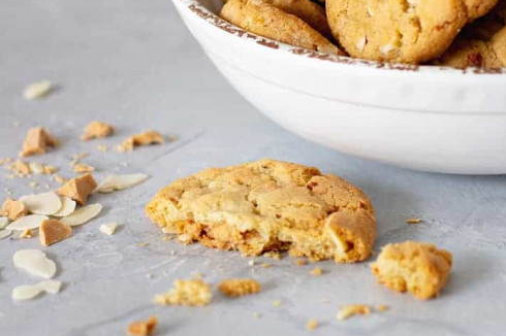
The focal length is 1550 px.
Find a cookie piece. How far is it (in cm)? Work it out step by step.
Pixel: (270, 210)
Endpoints: (150, 202), (375, 223)
Size in pixels = √((375 − 150)² + (223 − 202)²) = 226 px
Real size ≈ 6.8 cm
Distance from the camera = focal length × real size ÷ size in pixels = 1550 × 6.8 ÷ 226 = 46.6 cm
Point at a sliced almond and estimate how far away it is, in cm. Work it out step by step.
Pixel: (120, 181)
Endpoints: (97, 188), (148, 176)
Size in pixels = √((148 − 97)² + (188 − 176)²) = 52 px
Real size ≈ 1.7 cm
Distance from the camera = focal length × real size ÷ size in pixels = 1550 × 1.7 ÷ 52 = 50.7 cm
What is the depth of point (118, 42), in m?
0.648
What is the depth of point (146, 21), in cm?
67.6
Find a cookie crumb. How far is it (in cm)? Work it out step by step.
Pixel: (413, 268)
Endpoints: (372, 264), (449, 272)
Size in pixels = √((449 − 372)² + (272 − 264)²) = 77 px
Real size ≈ 2.2 cm
Distance from the camera = focal length × real size ÷ size in pixels = 1550 × 2.2 ÷ 77 = 44.3 cm
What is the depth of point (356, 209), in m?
0.462
